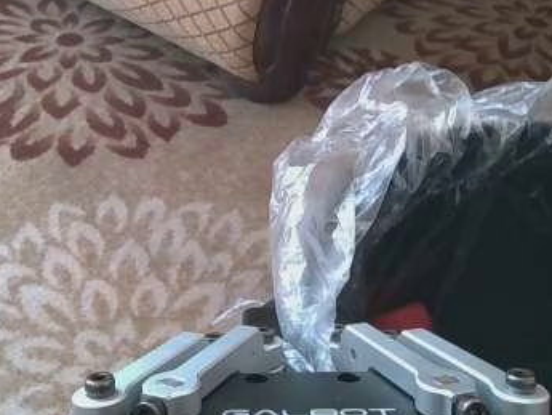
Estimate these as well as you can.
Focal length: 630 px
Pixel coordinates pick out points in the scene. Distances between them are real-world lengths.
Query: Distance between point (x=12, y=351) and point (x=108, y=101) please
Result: 387 millimeters
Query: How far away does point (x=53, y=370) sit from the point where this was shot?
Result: 560 millimeters
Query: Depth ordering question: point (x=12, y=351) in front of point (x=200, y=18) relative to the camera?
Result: yes
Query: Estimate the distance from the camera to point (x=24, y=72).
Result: 866 millimeters
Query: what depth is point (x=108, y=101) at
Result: 842 millimeters
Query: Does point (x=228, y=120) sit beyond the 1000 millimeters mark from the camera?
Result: no
